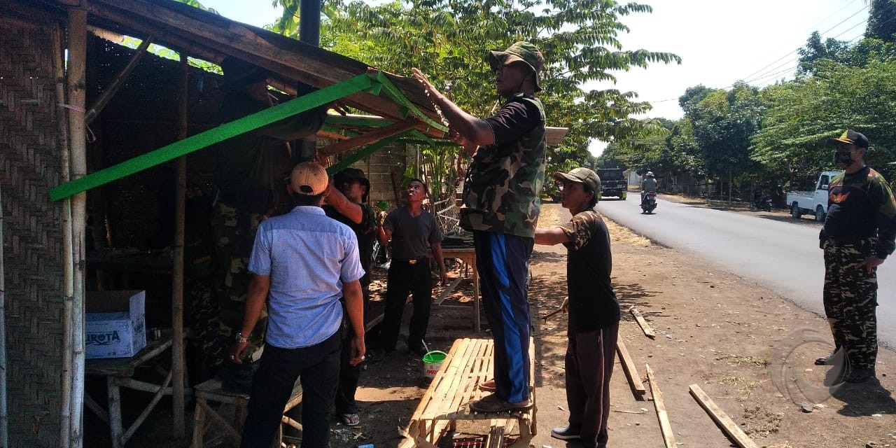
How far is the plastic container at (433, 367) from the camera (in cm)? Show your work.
Opposite edges: (443, 351), (425, 382)
True size ≈ 34.4 cm
Size in pixels = √((443 - 425)² + (382 - 351)²) = 36 px
Focal length ≈ 560 px
Distance = focal length × true size / size in pixels = 560 × 34.4 / 36 = 535.1 cm
